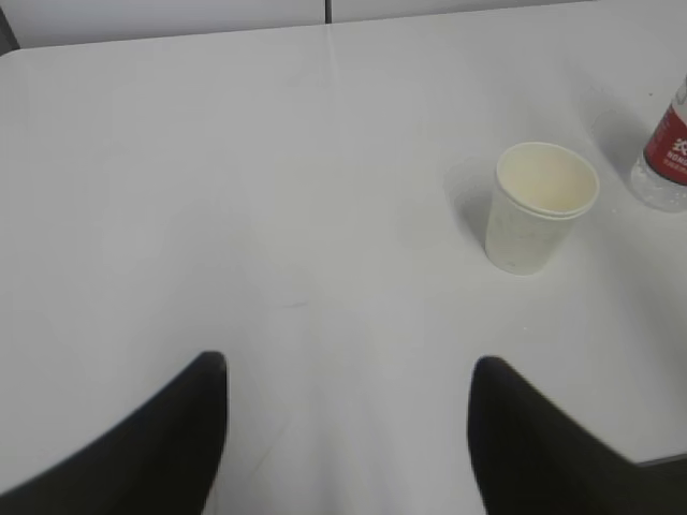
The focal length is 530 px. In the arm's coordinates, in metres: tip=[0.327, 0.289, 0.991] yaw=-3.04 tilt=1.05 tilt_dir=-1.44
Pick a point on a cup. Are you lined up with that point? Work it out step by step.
Cup: pixel (536, 210)
Going straight down, the gripper lands: below the image
Error right in the image: about 0.118 m
Error up in the image: about 0.187 m
Image right, in the arm's axes = (cos(yaw), sin(yaw)) = (cos(-3.04), sin(-3.04)) = (-0.995, -0.101)
Image up, in the arm's axes = (-sin(yaw), cos(yaw)) = (0.101, -0.995)
Move = error right * image right + error up * image up = 0.118 * (-0.995, -0.101) + 0.187 * (0.101, -0.995) = (-0.099, -0.198) m
Target = tip + move = (0.327, 0.289) + (-0.099, -0.198) = (0.228, 0.091) m
Distance to move = sqrt((-0.099)^2 + (-0.198)^2) = 0.221 m
Lined up (within 0.02 m)? 0.221 >= 0.02, so no
